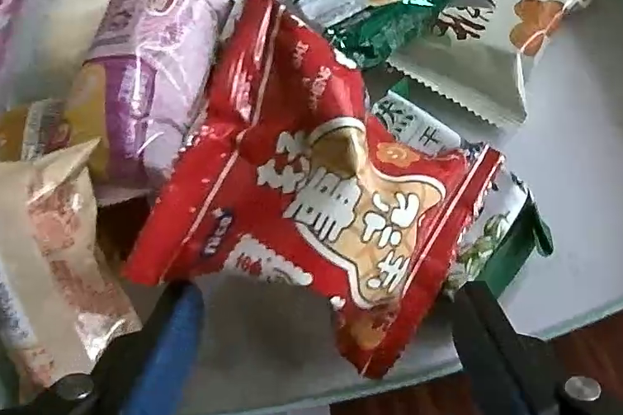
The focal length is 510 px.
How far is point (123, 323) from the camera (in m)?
0.147
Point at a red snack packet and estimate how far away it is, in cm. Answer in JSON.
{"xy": [293, 185], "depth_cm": 11.0}
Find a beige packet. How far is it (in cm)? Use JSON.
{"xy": [476, 54], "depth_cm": 17.2}
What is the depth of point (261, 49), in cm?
11.5
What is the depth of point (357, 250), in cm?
10.8
